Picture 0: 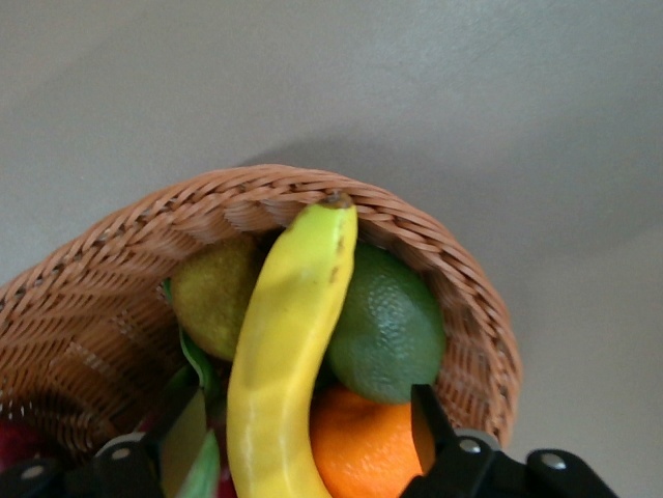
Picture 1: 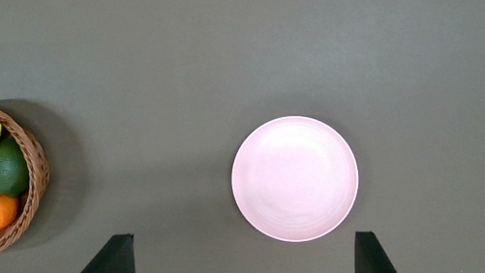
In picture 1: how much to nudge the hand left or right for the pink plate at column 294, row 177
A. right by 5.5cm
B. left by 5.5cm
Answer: A
